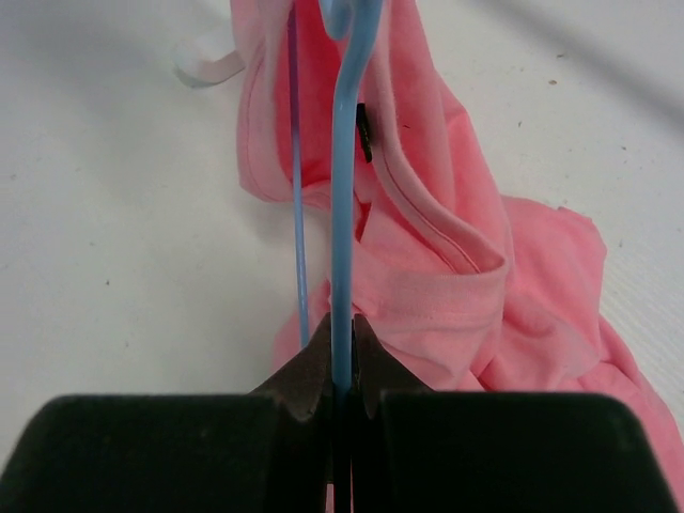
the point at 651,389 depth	23.3 centimeters
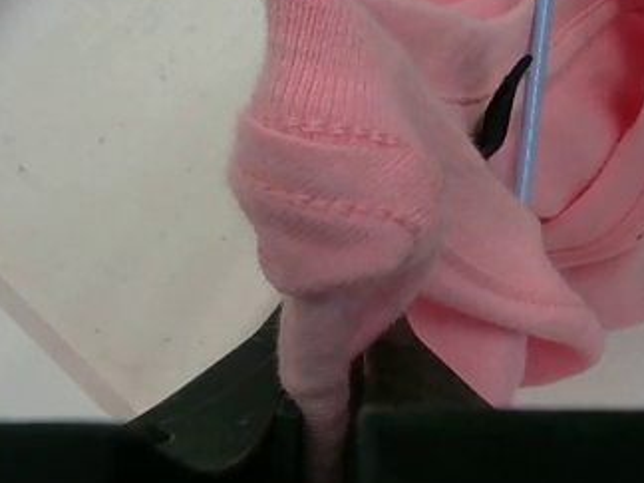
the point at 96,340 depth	31.3 centimeters
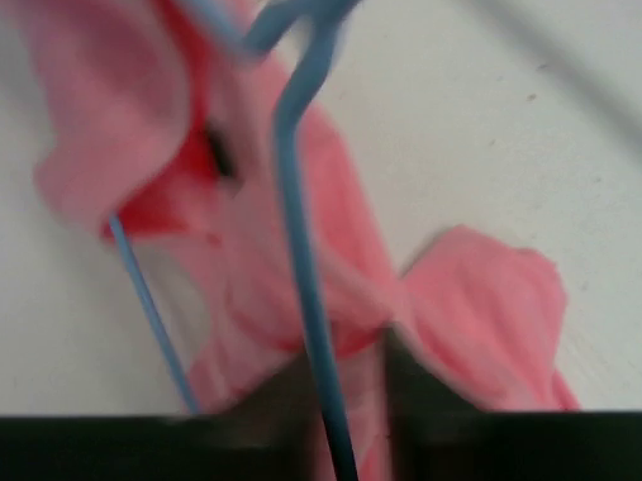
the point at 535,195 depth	30.5 centimeters
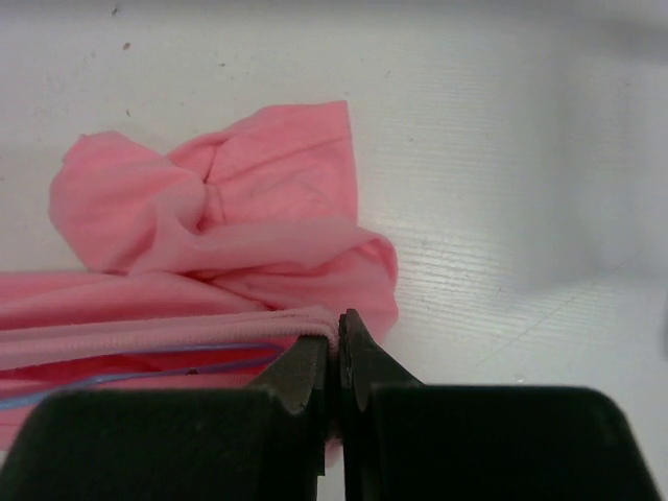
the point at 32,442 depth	3.2 centimeters
